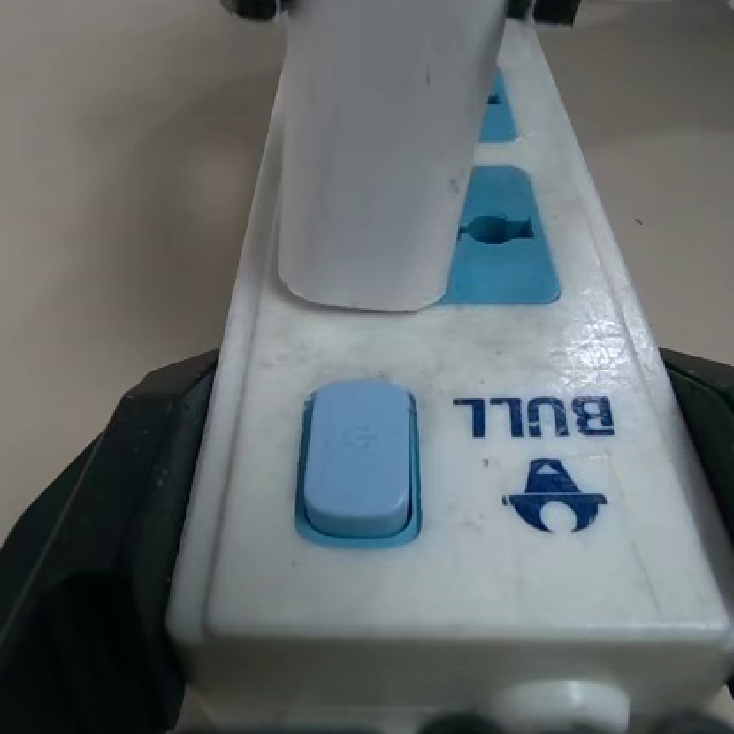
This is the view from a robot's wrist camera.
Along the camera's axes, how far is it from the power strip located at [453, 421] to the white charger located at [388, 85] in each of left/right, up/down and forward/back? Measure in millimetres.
left by 8, then up by 36, then back by 12
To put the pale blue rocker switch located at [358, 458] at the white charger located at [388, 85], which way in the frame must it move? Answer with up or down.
up
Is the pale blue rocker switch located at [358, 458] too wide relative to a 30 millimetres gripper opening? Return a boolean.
false
